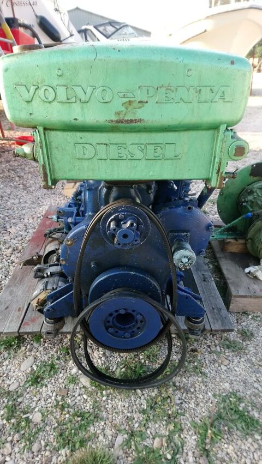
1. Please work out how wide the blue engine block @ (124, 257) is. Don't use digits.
seventy-four centimetres
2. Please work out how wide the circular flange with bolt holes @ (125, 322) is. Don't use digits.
twenty-seven centimetres
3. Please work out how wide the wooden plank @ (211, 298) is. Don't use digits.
nine centimetres
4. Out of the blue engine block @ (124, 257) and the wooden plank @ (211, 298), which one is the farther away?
the wooden plank
